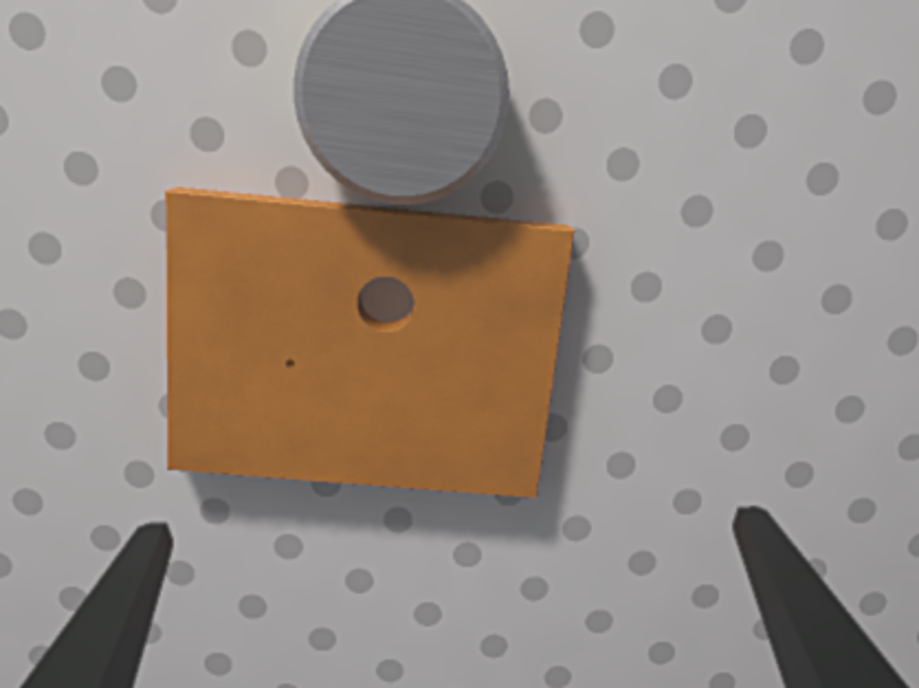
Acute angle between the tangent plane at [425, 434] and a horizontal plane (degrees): 0
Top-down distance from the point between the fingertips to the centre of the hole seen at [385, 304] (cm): 3
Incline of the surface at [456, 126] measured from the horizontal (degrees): 0
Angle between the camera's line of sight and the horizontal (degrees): 73
